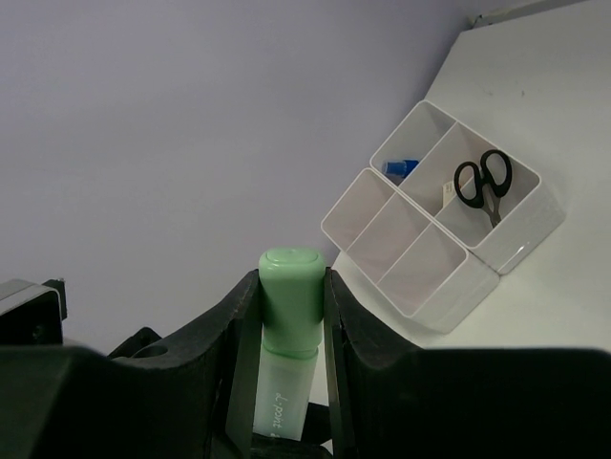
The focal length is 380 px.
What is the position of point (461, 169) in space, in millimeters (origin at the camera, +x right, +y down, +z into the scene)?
(150, -61, 365)

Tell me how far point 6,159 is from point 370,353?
505 millimetres

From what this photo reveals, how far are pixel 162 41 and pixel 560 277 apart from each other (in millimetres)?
519

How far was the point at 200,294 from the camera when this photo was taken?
57.4cm

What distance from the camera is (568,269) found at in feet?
1.173

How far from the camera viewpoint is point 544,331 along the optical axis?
35.0 centimetres

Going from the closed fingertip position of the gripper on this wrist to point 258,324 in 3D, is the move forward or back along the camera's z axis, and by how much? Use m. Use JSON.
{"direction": "back", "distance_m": 0.028}

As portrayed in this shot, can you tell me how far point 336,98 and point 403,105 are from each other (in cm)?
13.7

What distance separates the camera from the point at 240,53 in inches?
20.06

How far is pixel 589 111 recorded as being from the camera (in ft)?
1.343

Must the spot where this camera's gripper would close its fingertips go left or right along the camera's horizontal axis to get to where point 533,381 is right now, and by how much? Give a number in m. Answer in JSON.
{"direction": "right", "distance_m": 0.024}

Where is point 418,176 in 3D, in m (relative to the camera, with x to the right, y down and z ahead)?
(0.123, -0.062, 0.418)

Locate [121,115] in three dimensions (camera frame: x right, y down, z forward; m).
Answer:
(-0.230, -0.145, 0.463)

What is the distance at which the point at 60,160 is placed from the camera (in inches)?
17.51

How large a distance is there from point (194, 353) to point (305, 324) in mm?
74

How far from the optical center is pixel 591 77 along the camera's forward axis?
42.4cm

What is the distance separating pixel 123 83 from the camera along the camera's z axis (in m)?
0.456

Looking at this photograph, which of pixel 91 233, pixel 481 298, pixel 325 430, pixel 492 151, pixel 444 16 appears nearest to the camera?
pixel 325 430

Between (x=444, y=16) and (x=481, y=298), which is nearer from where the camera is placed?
(x=481, y=298)

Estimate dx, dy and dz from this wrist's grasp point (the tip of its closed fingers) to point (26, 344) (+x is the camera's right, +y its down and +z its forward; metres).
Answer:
(-0.130, 0.035, 0.031)

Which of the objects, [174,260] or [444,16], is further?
[444,16]

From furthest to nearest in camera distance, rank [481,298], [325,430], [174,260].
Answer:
[174,260], [481,298], [325,430]

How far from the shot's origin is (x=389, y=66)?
0.624 metres

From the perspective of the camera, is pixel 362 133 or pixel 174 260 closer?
pixel 174 260

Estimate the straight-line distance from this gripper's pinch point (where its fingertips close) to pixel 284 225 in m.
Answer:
0.462

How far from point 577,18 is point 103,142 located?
0.616 metres

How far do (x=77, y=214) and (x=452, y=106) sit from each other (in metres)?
0.551
